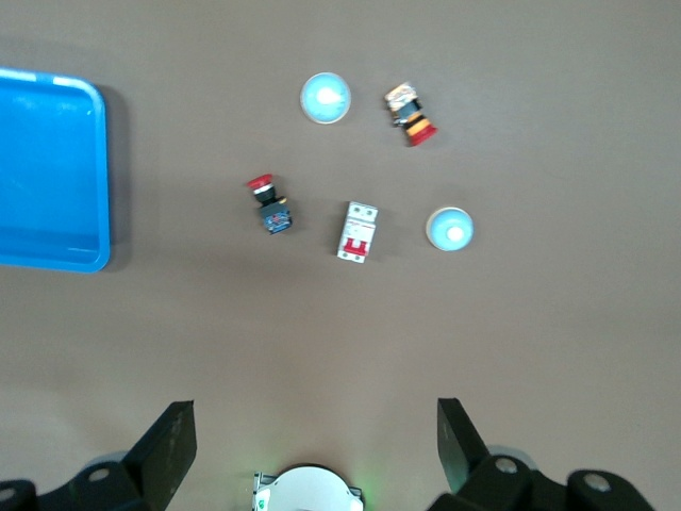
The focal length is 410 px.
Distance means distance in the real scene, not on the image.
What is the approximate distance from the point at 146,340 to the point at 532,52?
0.698m

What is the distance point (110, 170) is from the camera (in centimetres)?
57.9

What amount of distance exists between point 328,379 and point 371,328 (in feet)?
0.374

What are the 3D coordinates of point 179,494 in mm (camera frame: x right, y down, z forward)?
(-294, 427, 733)

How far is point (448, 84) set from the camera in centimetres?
54.6

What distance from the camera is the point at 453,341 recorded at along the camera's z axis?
647 millimetres

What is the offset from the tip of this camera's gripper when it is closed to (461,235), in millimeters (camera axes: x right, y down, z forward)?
(171, -89, 396)

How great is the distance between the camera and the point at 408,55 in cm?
53.6

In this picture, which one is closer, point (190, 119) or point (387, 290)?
point (190, 119)

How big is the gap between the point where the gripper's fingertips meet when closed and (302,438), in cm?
59.2

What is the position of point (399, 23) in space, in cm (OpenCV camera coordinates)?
(7.3, -30.0, 52.6)

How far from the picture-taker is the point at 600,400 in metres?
0.672

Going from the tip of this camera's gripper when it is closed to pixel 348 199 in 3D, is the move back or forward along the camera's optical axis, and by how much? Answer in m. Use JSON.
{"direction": "forward", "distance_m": 0.425}

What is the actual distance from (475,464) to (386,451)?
65.5 cm

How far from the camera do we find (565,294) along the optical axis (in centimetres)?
62.3

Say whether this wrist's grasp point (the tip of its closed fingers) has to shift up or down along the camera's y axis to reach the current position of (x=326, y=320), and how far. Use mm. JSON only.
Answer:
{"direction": "down", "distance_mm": 39}

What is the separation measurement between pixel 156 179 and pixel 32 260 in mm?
216

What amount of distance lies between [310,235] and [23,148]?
0.417m

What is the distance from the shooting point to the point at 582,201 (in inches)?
23.03

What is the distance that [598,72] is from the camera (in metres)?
0.539

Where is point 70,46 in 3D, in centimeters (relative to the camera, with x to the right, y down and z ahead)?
(-35.7, -27.7, 53.5)

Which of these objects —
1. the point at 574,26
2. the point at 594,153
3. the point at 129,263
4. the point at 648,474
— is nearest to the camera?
the point at 574,26

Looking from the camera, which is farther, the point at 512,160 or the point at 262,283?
the point at 262,283

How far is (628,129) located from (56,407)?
980mm

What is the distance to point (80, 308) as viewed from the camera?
2.089 ft

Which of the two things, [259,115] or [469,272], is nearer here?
[259,115]

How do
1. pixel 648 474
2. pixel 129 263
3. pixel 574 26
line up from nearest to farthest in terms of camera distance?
pixel 574 26, pixel 129 263, pixel 648 474
